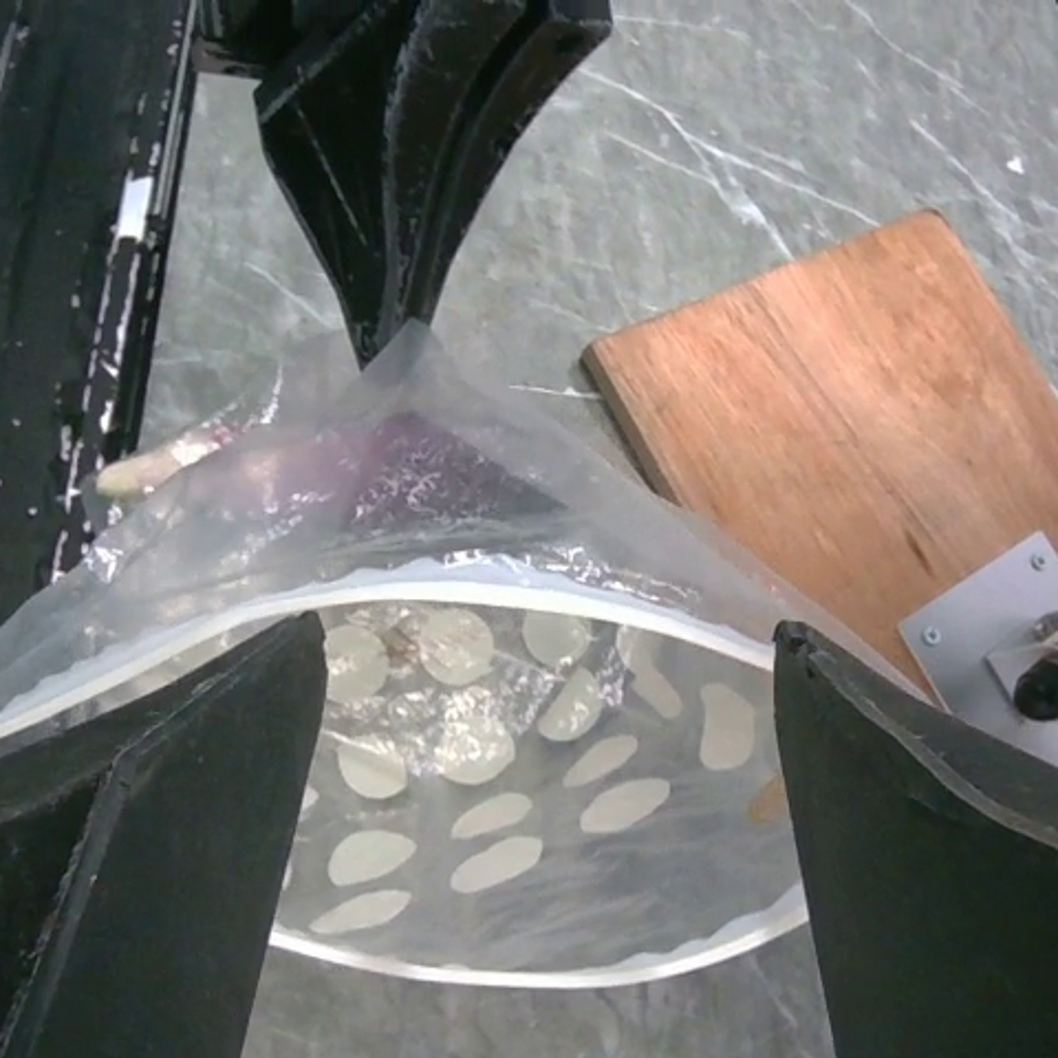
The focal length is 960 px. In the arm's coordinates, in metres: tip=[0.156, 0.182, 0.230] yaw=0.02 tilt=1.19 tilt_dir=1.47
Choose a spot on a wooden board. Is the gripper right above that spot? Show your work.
Wooden board: pixel (838, 413)
Where the gripper would land: (394, 748)
Gap right in the image ~ 0.193 m
Gap up in the image ~ 0.155 m
Image right, in the arm's axes = (cos(yaw), sin(yaw)) = (cos(0.02), sin(0.02)) = (1.000, 0.020)
Image up, in the arm's axes = (-sin(yaw), cos(yaw)) = (-0.020, 1.000)
Move = gap right * image right + gap up * image up = 0.193 * (1.000, 0.020) + 0.155 * (-0.020, 1.000) = (0.190, 0.159) m
New position = tip + move = (0.156, 0.182) + (0.190, 0.159) = (0.346, 0.341) m
Distance to move = sqrt(0.190**2 + 0.159**2) = 0.248 m
Lined up (within 0.02 m)? 0.248 >= 0.02, so no
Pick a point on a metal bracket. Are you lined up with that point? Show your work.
Metal bracket: pixel (979, 618)
Where the gripper would land: (394, 748)
Gap right in the image ~ 0.255 m
Gap up in the image ~ 0.062 m
Image right, in the arm's axes = (cos(yaw), sin(yaw)) = (cos(0.02), sin(0.02)) = (1.000, 0.020)
Image up, in the arm's axes = (-sin(yaw), cos(yaw)) = (-0.020, 1.000)
Move = gap right * image right + gap up * image up = 0.255 * (1.000, 0.020) + 0.062 * (-0.020, 1.000) = (0.254, 0.067) m
New position = tip + move = (0.156, 0.182) + (0.254, 0.067) = (0.410, 0.249) m
Distance to move = sqrt(0.254**2 + 0.067**2) = 0.263 m
Lined up (within 0.02 m)? 0.263 >= 0.02, so no
